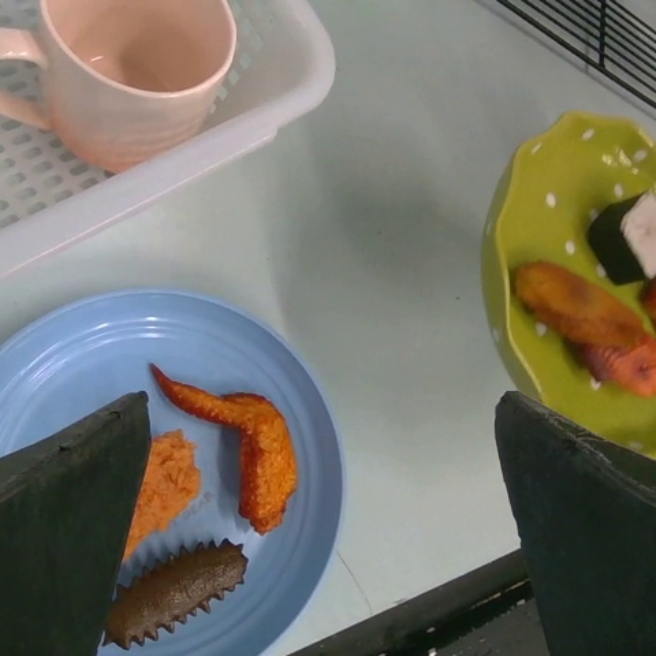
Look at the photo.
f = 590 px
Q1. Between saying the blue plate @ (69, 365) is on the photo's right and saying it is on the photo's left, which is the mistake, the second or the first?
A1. The first

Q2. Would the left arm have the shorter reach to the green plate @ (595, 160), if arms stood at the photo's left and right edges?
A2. No

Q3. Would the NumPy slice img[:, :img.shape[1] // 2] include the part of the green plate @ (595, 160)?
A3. No

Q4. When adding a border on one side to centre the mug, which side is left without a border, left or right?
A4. Right

